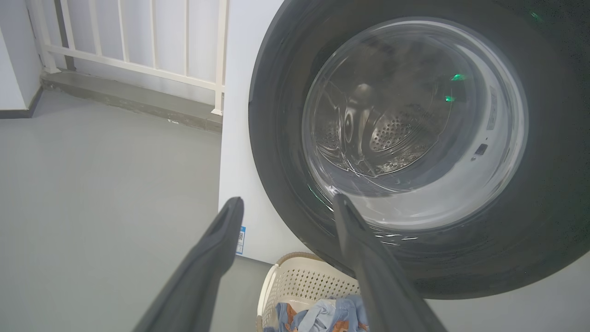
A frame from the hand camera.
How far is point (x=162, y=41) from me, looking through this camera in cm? 125.0
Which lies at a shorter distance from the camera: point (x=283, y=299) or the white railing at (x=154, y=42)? point (x=283, y=299)
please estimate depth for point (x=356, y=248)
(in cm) 7.7
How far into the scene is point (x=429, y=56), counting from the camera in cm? 35.9
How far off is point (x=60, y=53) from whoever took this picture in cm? 137.0
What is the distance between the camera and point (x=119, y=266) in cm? 55.6
